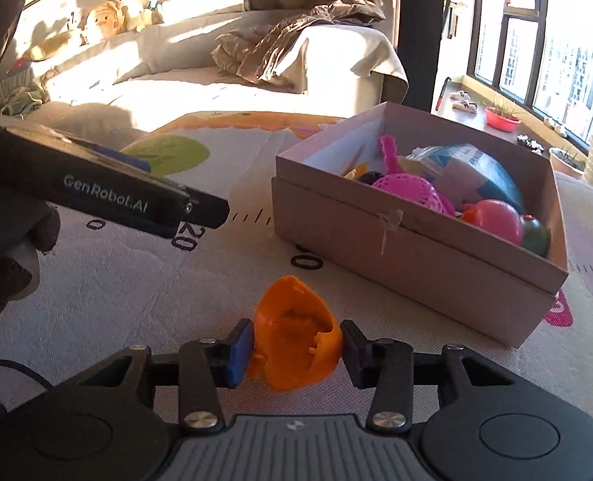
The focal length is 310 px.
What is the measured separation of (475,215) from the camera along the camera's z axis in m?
0.196

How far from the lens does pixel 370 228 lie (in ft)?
0.624

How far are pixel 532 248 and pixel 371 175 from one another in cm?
14.6

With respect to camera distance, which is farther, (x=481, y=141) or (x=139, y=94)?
(x=139, y=94)

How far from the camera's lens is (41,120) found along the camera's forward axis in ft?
3.306

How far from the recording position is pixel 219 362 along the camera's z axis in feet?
0.287

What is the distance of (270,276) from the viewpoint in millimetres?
218

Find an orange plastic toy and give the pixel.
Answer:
(295, 342)

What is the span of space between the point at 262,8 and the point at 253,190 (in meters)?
1.439

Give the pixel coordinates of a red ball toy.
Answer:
(497, 218)

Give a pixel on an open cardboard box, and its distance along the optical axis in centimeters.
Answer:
[398,235], 18.0 centimeters

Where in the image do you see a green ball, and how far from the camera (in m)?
(535,231), 0.179 m

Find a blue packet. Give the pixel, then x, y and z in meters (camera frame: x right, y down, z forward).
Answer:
(474,167), at (0.148, -0.062, 0.232)

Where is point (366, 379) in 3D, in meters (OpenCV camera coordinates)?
(0.022, 0.043, 0.091)

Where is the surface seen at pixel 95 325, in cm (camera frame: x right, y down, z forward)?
(-13.5, 5.6, 17.8)

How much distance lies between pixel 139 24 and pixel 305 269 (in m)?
1.737

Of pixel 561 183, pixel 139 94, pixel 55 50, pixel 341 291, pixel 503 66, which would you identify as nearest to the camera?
pixel 341 291

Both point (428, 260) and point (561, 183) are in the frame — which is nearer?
point (428, 260)

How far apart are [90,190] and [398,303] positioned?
183mm

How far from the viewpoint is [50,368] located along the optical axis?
0.146 metres

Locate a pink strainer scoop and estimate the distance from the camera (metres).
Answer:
(406, 187), 0.209 metres

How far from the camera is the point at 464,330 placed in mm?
179

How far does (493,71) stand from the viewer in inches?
110.35
